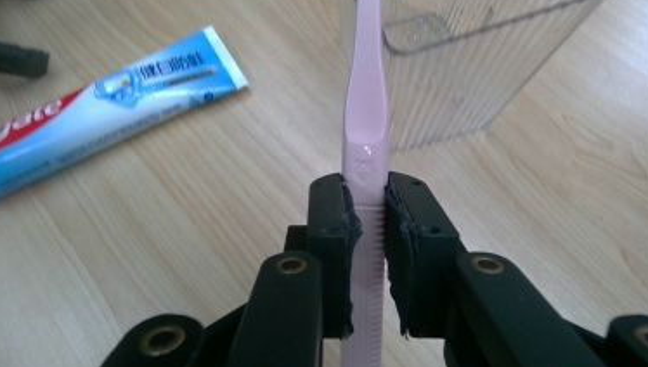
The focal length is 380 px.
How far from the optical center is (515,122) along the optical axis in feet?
0.805

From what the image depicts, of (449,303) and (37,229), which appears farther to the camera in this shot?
(37,229)

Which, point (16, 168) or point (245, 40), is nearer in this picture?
point (16, 168)

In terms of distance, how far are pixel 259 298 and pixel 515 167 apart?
21.9cm

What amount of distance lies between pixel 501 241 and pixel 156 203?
21.6 cm

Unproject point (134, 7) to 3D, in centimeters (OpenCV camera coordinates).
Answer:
(-15.2, -14.1, 30.3)

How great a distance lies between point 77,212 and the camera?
0.246 metres

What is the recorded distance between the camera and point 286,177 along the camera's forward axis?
0.244 meters

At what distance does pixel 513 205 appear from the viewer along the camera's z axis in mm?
227

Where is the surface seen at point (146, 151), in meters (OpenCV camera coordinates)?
(-0.121, -0.022, 0.257)

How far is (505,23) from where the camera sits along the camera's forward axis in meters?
0.139

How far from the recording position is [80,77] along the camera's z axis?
284 millimetres

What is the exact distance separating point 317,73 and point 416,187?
0.192 metres

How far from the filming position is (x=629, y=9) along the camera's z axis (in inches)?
10.57

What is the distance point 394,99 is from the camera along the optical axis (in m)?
0.172

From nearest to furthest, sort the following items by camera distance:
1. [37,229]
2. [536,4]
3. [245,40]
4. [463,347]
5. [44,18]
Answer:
1. [463,347]
2. [536,4]
3. [37,229]
4. [245,40]
5. [44,18]

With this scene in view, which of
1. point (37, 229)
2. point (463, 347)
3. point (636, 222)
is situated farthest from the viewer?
point (37, 229)

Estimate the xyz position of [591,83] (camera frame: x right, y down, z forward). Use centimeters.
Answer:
(18.2, -6.8, 25.1)

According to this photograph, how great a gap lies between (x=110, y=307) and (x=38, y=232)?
2.86 inches

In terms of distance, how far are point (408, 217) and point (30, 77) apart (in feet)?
1.022

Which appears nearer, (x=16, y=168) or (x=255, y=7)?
(x=16, y=168)

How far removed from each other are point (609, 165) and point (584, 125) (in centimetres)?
3.0

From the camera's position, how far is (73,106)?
0.238 meters
